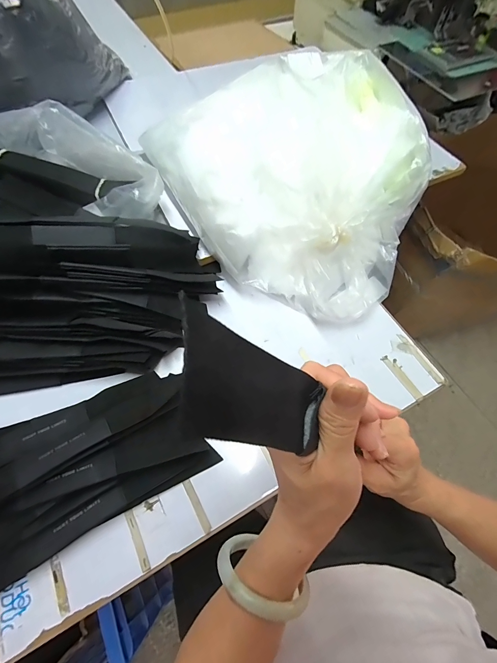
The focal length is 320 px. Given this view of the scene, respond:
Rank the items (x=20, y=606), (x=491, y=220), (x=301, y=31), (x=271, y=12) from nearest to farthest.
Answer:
(x=20, y=606)
(x=301, y=31)
(x=271, y=12)
(x=491, y=220)

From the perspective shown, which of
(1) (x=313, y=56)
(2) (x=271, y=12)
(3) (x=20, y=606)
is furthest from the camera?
(2) (x=271, y=12)

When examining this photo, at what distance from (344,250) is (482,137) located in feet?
3.659

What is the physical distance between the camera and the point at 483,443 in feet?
3.819

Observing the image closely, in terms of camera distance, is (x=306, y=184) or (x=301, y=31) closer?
(x=306, y=184)

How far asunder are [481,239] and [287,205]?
144.7cm

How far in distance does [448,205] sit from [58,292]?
1656 millimetres

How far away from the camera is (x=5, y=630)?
318mm

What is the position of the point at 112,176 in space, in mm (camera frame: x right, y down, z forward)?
(-233, -266, 545)

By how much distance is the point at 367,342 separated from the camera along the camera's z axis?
0.482m

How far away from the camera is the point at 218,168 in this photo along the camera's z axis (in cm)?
43.2

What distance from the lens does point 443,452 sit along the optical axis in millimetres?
1118

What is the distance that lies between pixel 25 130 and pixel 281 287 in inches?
19.67

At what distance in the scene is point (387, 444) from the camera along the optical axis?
0.827 feet

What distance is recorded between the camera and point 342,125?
42.7 centimetres

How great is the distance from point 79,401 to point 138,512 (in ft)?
0.541

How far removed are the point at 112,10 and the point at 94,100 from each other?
0.573m

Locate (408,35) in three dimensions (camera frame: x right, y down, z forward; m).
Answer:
(0.392, -0.724, 0.777)

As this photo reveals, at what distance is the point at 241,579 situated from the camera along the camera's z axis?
0.704 ft

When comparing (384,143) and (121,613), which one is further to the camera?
(121,613)

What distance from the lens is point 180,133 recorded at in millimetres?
473

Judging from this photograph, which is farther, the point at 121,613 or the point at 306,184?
the point at 121,613

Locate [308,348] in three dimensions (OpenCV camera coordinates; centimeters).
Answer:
(9.0, 2.6, 47.7)
